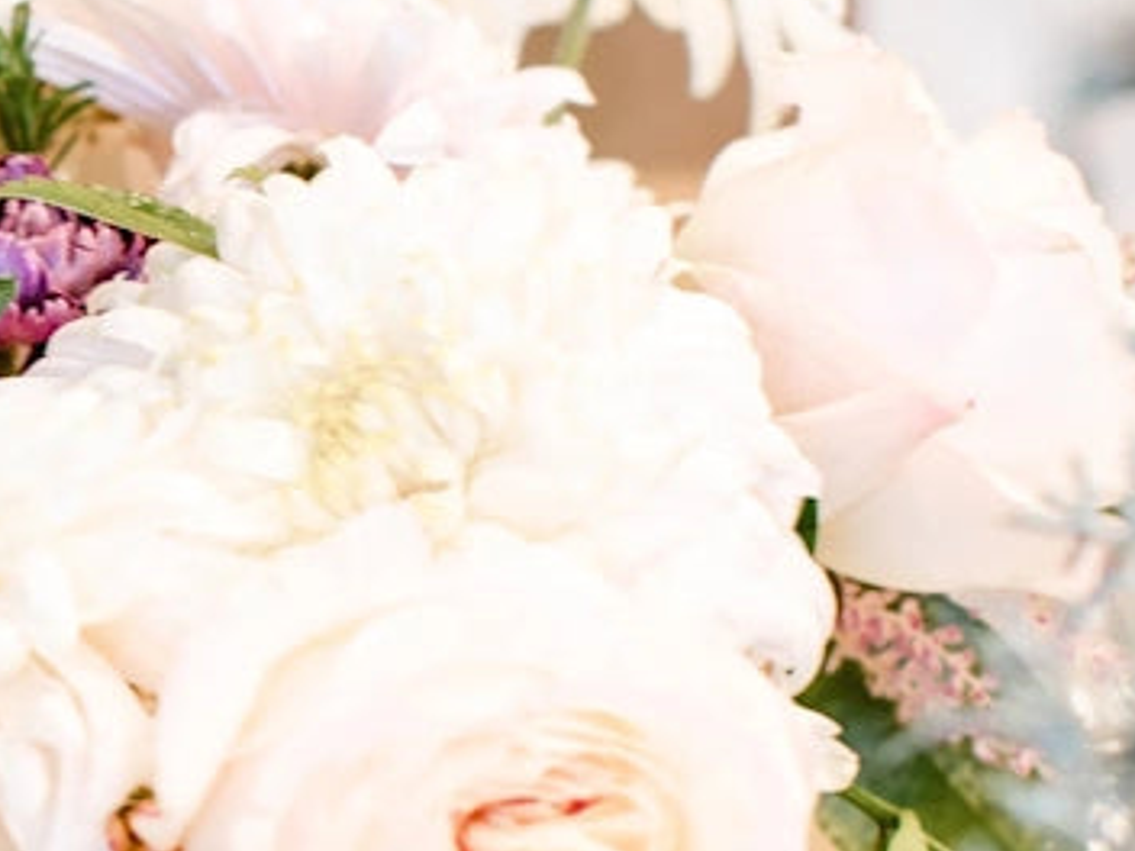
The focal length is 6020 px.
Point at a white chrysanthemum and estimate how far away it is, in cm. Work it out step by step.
Pixel: (459, 385)
Opposite edges: (98, 307), (804, 465)
Apparent span = √((804 - 98)² + (465 - 307)²) = 723 px
Physical span ≈ 9.7 cm
Distance from the camera = focal length × physical span / apparent span = 6020 × 9.7 / 723 = 80.8 cm
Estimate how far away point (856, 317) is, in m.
0.88
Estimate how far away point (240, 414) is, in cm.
80.7
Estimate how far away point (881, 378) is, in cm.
87.7
